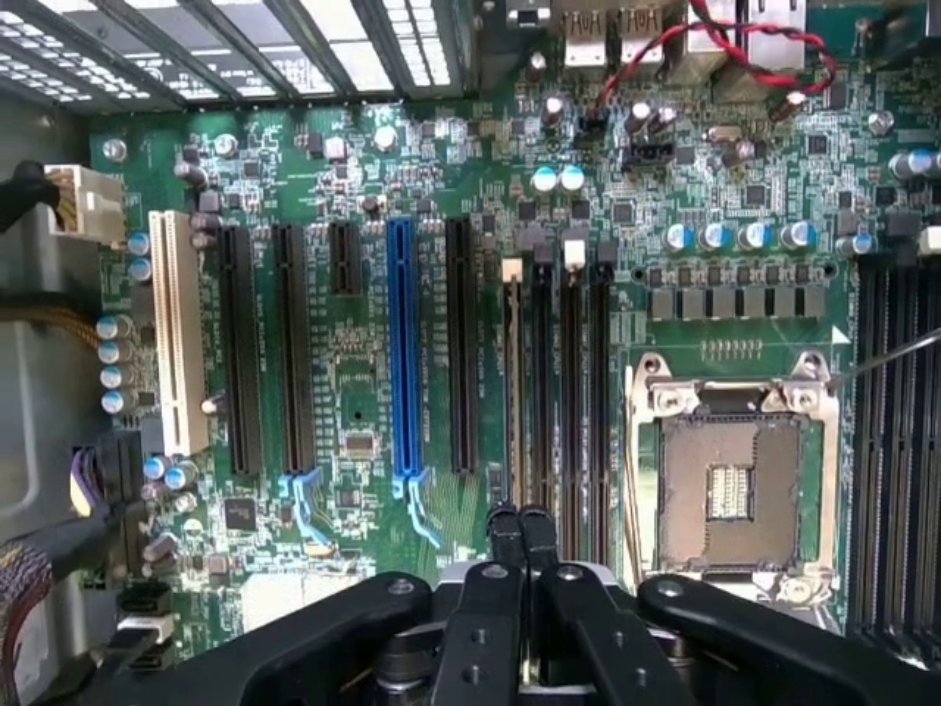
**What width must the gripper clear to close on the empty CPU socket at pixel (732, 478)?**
~4.8 cm

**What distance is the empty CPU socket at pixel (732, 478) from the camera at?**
~20.9 cm

